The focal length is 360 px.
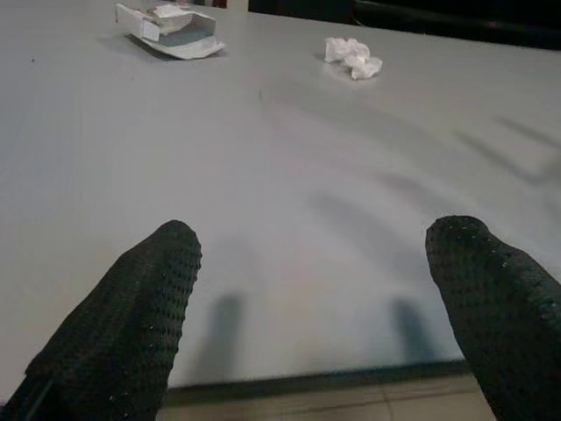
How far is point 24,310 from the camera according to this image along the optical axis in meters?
0.137

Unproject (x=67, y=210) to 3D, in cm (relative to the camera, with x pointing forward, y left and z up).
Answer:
(18.1, 11.1, 0.1)

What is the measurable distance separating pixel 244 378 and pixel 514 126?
39.5 cm

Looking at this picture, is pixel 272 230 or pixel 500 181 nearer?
pixel 272 230

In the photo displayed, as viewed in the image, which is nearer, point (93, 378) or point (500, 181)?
point (93, 378)

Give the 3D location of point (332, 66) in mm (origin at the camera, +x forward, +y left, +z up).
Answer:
(453, -63, 186)

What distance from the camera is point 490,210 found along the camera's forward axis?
0.251 m

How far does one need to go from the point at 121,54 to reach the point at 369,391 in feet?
1.256

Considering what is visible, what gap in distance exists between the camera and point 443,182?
0.272 meters

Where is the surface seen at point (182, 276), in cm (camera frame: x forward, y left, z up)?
(8.5, 2.4, -1.6)

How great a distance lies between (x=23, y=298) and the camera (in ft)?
0.461

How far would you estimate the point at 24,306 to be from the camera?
138 mm

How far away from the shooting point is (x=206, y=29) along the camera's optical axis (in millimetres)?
418

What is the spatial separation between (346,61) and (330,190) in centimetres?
27.5

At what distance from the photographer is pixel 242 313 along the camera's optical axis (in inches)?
6.14

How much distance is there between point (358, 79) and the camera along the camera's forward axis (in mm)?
427

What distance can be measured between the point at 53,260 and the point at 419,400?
16.6cm

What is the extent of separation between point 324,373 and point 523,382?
91 millimetres

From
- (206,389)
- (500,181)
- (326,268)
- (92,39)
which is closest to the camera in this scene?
(206,389)

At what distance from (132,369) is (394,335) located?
0.423ft

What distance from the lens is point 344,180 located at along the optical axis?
0.250 metres

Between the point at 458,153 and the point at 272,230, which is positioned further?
the point at 458,153

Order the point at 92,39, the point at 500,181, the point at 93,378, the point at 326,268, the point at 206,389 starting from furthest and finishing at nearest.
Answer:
the point at 92,39 > the point at 500,181 > the point at 326,268 > the point at 206,389 > the point at 93,378
